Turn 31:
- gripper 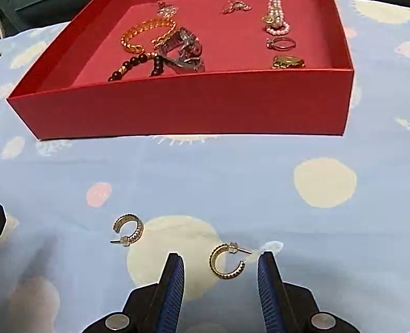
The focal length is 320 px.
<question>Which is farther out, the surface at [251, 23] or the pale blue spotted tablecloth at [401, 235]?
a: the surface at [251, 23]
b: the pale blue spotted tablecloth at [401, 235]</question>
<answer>a</answer>
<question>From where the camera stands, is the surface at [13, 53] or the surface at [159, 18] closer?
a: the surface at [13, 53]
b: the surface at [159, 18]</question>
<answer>b</answer>
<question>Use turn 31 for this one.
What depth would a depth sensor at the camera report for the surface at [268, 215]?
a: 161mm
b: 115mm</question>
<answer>a</answer>
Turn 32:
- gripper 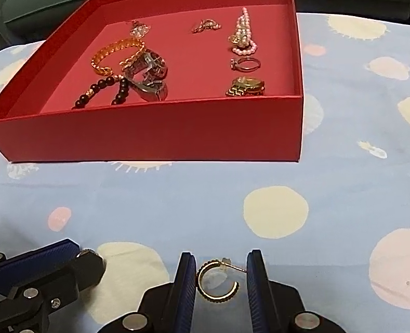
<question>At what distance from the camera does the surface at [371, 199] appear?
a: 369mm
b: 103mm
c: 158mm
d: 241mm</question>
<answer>c</answer>
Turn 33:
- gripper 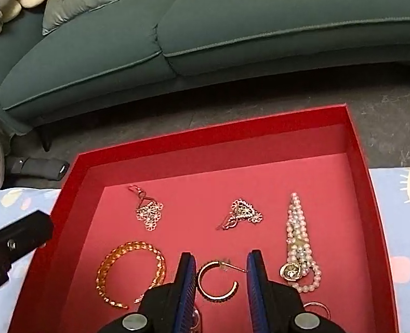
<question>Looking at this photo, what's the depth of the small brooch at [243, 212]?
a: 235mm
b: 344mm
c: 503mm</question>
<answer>a</answer>
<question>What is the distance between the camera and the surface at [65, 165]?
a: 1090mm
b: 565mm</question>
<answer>a</answer>
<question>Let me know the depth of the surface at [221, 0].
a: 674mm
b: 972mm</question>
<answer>a</answer>
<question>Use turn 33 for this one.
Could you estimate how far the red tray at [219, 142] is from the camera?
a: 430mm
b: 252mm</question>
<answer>b</answer>
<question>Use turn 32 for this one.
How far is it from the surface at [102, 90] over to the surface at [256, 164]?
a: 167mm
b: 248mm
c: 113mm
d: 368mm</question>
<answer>a</answer>
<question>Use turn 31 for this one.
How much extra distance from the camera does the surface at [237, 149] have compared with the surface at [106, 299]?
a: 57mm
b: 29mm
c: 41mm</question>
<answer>c</answer>
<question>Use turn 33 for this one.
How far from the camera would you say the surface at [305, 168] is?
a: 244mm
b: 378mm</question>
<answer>a</answer>
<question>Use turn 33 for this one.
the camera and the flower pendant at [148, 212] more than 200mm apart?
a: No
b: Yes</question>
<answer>b</answer>
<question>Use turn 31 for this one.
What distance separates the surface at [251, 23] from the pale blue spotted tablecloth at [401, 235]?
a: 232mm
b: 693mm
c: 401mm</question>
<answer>a</answer>
